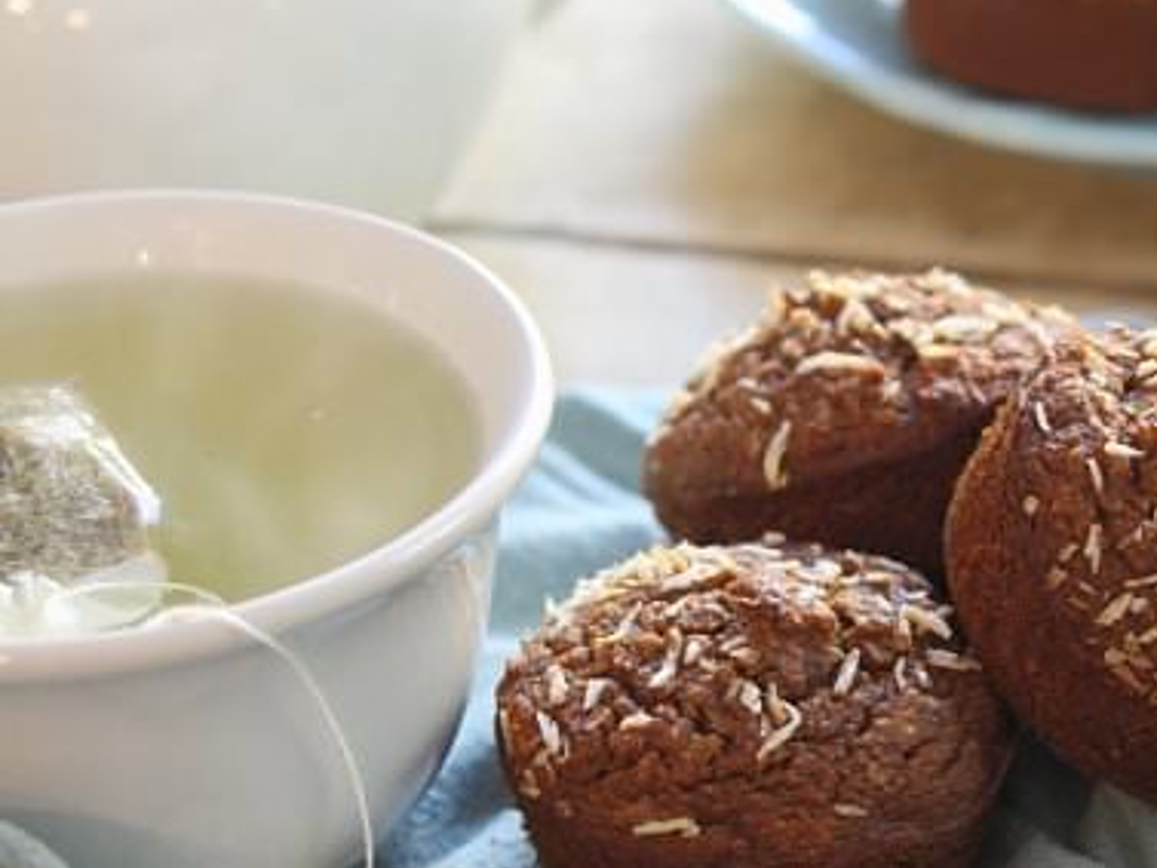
1. How long would a straight line from the tea bag string seen at column 305, row 682 to the blue plate seen at column 873, row 59 be? I need it in m.
About 0.316 m apart.
2. If I'm looking through this camera, how far away is the blue plate? I need it in m.
Somewhere near 0.808 m.
